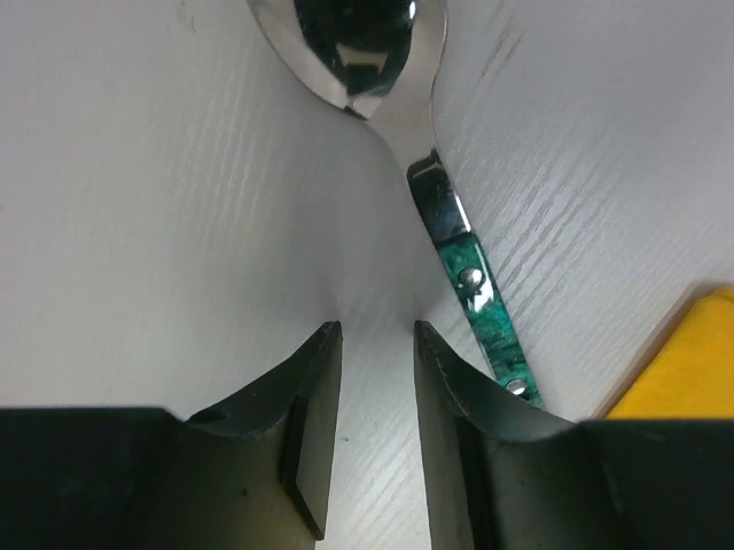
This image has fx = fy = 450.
Ignoring sideways offset, the spoon is ahead of the fingertips along the gripper's pointing direction by 33 mm.
The side-to-side move that centers the gripper on the spoon is 3 mm left.
